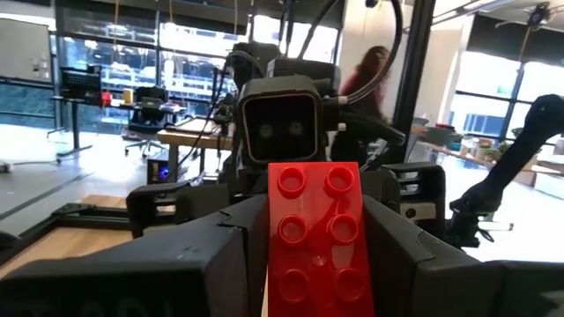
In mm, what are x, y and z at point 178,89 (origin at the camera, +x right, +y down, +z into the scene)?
(-1559, -1053, 4164)

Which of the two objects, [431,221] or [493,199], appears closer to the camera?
[431,221]

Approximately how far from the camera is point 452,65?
4292 mm

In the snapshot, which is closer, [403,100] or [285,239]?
[285,239]

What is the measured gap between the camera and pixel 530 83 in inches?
187.57

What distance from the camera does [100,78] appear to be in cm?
348.5

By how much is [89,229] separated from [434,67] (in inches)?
190.66

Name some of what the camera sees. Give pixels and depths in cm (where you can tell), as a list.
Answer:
- red brick [318, 238]: 8.8 cm
- person [366, 79]

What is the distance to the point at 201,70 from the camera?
4.165 m

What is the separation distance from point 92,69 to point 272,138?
419.8 centimetres

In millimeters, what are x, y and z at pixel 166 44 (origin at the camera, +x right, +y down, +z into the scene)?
(-1684, -1669, 4048)

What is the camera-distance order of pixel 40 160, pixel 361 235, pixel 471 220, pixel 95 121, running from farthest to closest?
pixel 95 121, pixel 40 160, pixel 471 220, pixel 361 235

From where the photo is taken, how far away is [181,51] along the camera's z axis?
4.087 meters

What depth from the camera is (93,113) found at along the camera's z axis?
12.876 ft

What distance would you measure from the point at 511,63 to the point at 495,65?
11.04 inches

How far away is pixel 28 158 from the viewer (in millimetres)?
3219

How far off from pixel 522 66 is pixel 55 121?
729.4 cm

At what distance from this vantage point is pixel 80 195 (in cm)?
264.1
